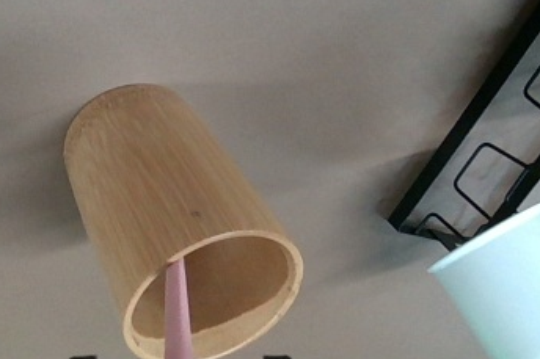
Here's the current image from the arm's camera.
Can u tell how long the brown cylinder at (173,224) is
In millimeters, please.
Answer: It comes to about 142mm.
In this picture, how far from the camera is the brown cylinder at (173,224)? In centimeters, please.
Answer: About 23.9cm from the camera.
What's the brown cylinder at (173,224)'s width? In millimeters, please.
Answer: Just about 74mm.
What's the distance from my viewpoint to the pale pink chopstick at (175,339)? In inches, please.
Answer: Depth: 6.9in.
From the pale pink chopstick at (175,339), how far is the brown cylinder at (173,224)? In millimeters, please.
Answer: About 69mm, straight-line.
